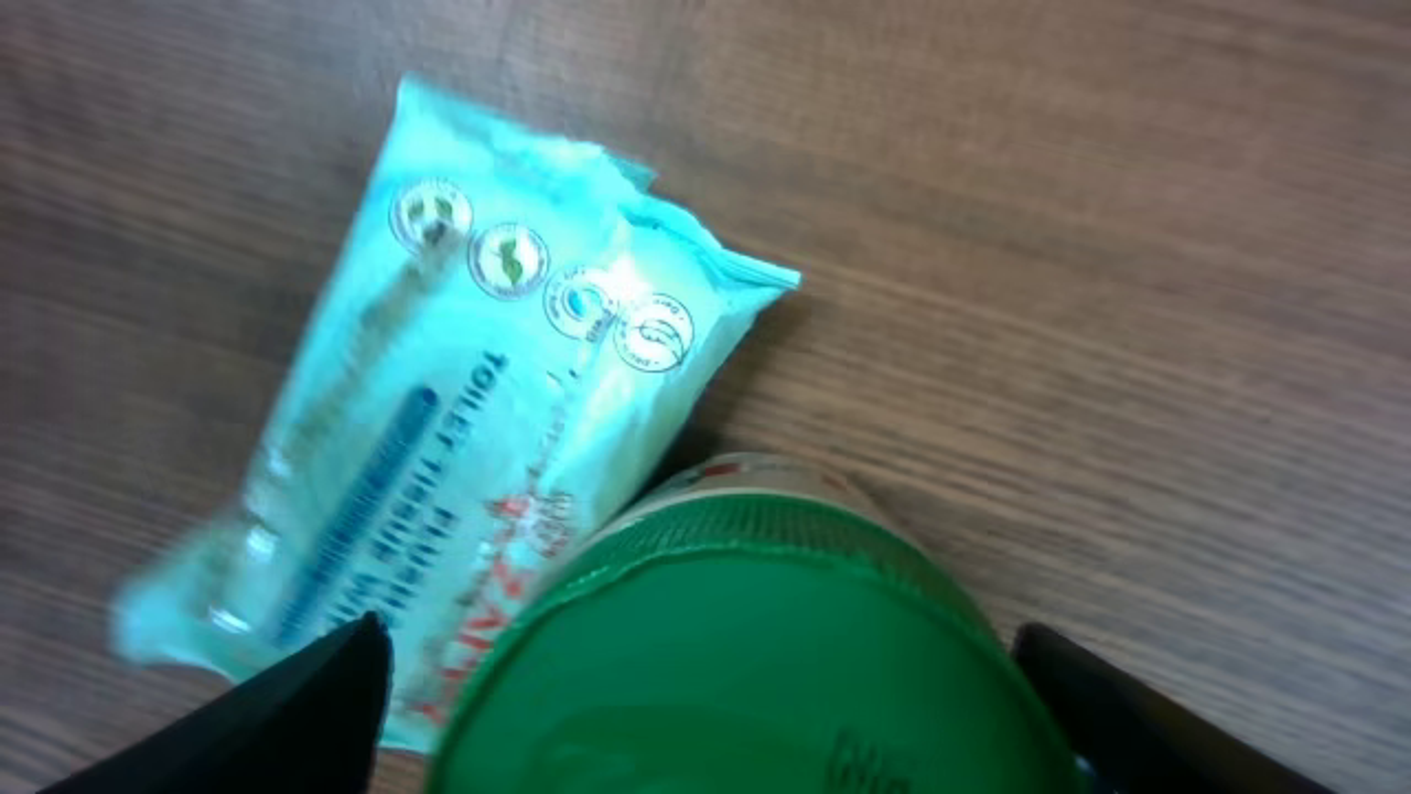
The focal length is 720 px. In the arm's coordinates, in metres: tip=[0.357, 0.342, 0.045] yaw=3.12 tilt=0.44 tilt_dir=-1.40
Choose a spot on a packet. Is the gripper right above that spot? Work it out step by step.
Packet: at (536, 312)
Spot straight below the gripper: (722, 562)
Gap right in the picture ≈ -0.032 m
Gap up in the picture ≈ 0.049 m
Picture right, in the arm's axes = (cos(yaw), sin(yaw)) = (cos(3.12), sin(3.12)) = (-1.000, 0.022)
Picture up, in the arm's axes = (-sin(yaw), cos(yaw)) = (-0.022, -1.000)
Move = gap right * picture right + gap up * picture up = -0.032 * (-1.000, 0.022) + 0.049 * (-0.022, -1.000) = (0.031, -0.050) m
New position = tip + move = (0.357, 0.342) + (0.031, -0.050) = (0.388, 0.292) m
Length of the move = sqrt(0.031^2 + (-0.050)^2) = 0.059 m
Lined up (within 0.02 m)? 0.059 >= 0.02, so no
